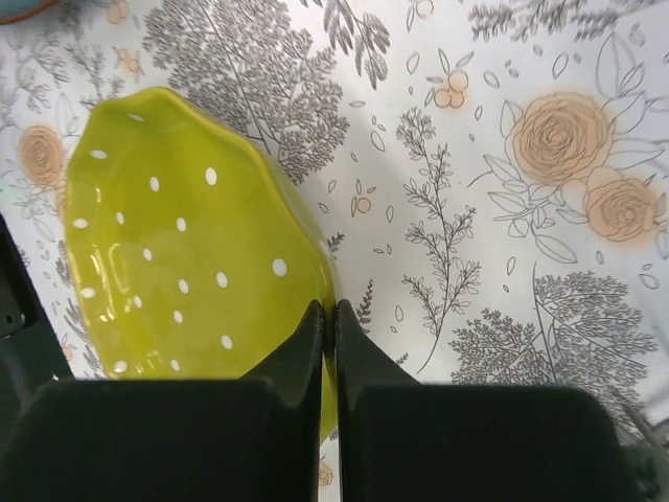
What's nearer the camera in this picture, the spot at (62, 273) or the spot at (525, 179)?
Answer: the spot at (525, 179)
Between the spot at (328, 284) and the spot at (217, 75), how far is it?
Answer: 5.6 inches
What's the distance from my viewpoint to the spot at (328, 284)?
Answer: 5.8 inches
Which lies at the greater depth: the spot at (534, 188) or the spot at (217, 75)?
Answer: the spot at (217, 75)
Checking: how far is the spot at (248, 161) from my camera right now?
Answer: 6.7 inches
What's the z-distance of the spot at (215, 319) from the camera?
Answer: 8.3 inches
